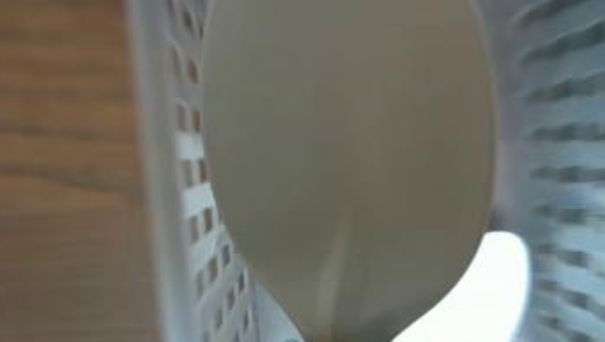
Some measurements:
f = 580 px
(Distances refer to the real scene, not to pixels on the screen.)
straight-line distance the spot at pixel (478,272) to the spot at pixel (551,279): 0.028 metres
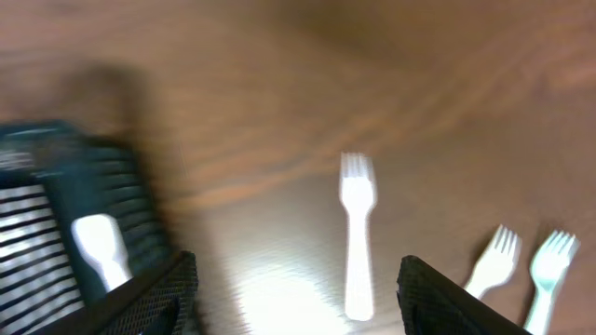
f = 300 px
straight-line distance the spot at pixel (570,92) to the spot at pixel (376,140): 0.175 metres
